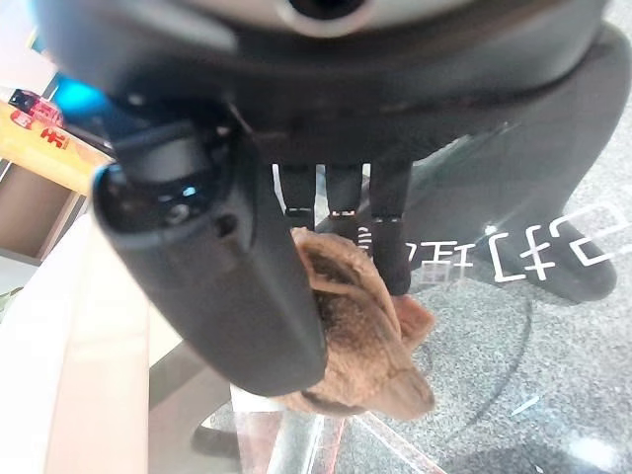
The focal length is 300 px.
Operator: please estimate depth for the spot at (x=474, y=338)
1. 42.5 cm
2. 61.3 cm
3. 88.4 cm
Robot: 1.
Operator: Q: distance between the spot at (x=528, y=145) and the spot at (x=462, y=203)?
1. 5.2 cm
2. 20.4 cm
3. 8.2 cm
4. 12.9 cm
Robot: 1.
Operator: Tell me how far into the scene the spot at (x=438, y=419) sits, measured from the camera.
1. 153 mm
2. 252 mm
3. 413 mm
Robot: 3.
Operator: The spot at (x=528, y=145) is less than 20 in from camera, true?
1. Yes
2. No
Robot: 1.
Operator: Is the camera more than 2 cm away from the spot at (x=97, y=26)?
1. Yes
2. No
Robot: 1.
